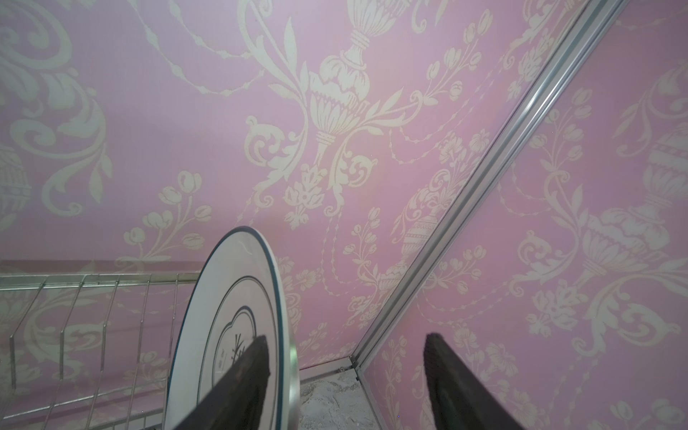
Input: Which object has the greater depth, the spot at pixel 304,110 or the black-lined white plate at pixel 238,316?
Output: the spot at pixel 304,110
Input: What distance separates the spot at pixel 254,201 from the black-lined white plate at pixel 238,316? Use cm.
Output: 14.2 centimetres
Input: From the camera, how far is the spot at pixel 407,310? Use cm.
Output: 58.3 centimetres
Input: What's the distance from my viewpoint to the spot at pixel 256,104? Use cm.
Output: 24.4 centimetres
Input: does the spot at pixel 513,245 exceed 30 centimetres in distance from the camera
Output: yes
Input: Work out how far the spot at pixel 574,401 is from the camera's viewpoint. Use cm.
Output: 34.3 centimetres
